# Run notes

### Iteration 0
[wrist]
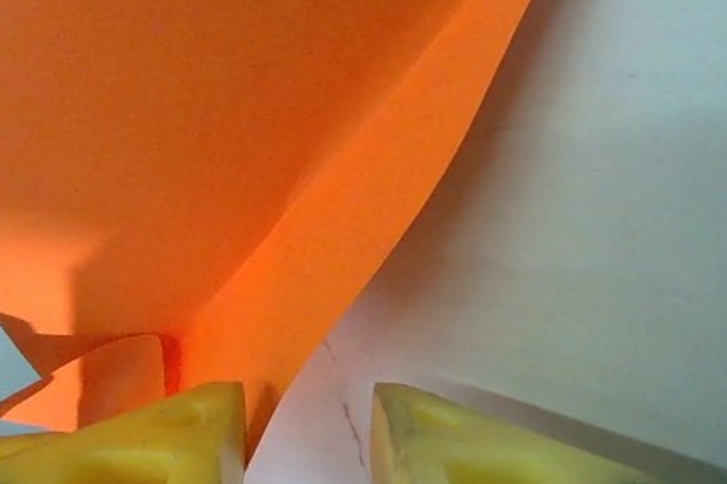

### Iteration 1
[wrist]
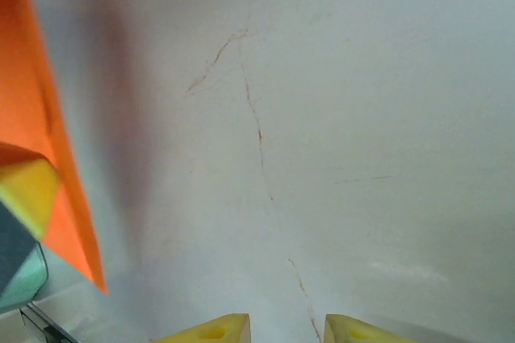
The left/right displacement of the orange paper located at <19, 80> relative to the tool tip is thirteen centimetres to the left.
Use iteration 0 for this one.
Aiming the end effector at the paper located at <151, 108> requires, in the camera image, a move up.
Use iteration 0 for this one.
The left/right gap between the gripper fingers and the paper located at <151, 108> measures two centimetres to the left.
